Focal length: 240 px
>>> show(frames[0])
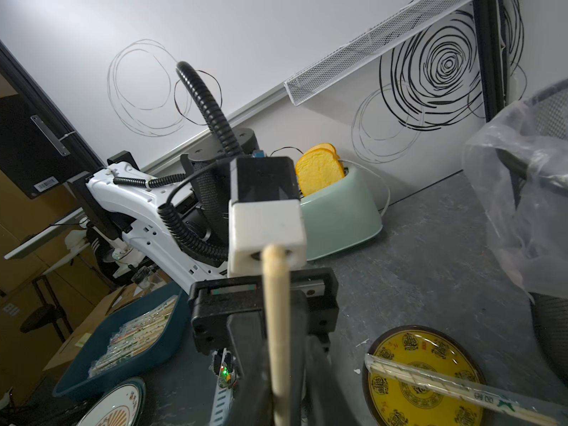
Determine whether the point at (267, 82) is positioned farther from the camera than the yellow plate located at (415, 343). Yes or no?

Yes.

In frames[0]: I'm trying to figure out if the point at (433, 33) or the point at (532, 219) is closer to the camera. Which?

point at (532, 219)

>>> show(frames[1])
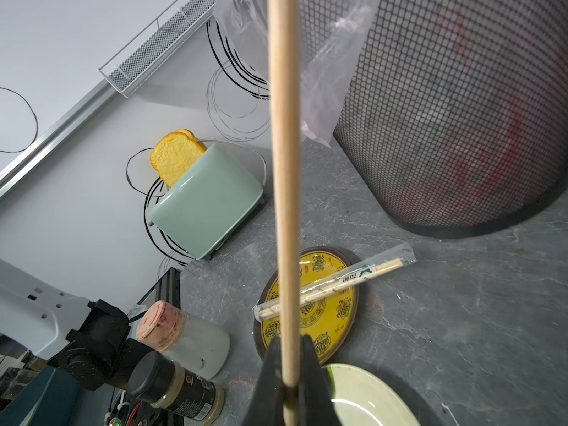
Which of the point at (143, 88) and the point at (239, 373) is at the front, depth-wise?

point at (239, 373)

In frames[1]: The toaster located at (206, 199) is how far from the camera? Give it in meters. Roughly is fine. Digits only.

0.51

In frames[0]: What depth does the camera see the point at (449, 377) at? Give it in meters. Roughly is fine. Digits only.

0.30

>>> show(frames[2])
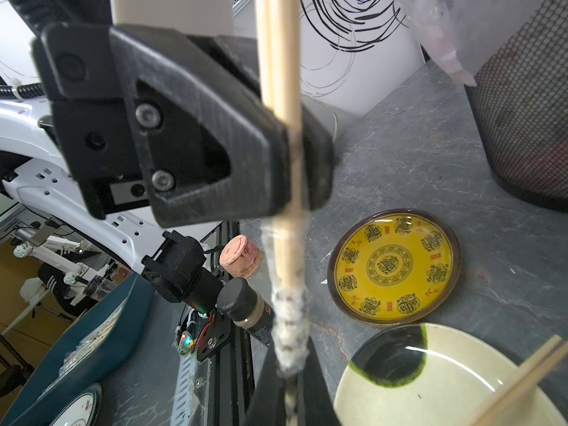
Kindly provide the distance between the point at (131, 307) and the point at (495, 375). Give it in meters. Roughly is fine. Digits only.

0.64

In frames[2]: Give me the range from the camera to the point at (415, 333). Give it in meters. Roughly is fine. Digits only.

0.21

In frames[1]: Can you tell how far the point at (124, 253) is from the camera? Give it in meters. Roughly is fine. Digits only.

0.65

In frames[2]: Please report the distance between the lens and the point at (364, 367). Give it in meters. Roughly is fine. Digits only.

0.22

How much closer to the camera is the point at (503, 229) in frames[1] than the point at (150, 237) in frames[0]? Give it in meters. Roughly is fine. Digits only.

0.19

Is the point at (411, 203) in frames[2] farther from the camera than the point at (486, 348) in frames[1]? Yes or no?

Yes.

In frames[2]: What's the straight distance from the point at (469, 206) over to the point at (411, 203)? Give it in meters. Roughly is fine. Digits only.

0.07

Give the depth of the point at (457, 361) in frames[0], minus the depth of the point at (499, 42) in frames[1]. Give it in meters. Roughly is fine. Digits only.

0.19

